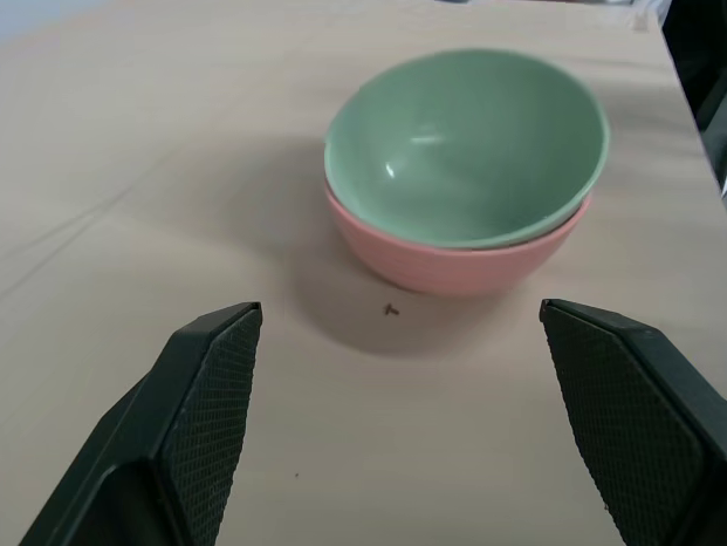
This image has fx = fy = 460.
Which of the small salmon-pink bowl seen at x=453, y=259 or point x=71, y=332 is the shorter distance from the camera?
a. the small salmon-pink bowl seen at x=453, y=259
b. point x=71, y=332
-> a.
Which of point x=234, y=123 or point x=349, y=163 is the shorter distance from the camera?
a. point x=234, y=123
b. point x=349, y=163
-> b.
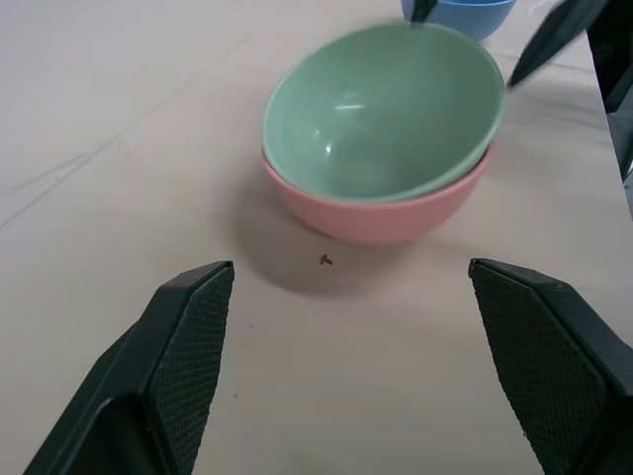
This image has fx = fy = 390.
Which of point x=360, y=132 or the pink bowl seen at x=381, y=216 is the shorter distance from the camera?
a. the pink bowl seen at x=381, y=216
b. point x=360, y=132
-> a.
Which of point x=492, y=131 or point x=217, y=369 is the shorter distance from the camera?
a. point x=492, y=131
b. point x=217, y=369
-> b.
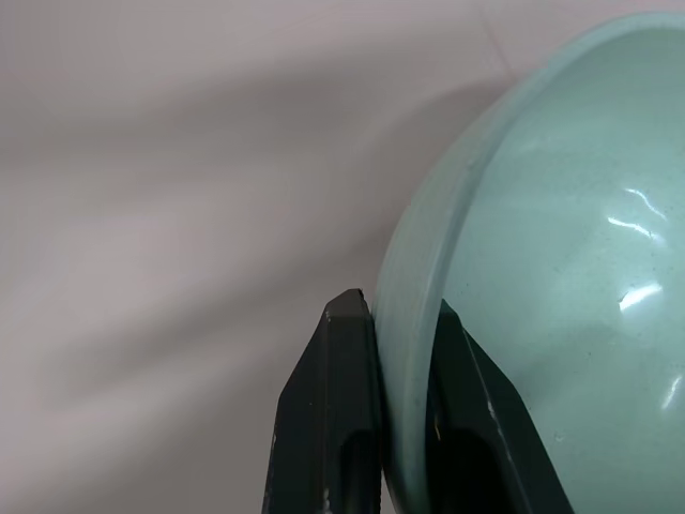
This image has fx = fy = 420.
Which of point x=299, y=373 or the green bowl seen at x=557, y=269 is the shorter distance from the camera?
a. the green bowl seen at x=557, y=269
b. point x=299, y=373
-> b.
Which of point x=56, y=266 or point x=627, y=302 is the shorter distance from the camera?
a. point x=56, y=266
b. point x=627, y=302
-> a.
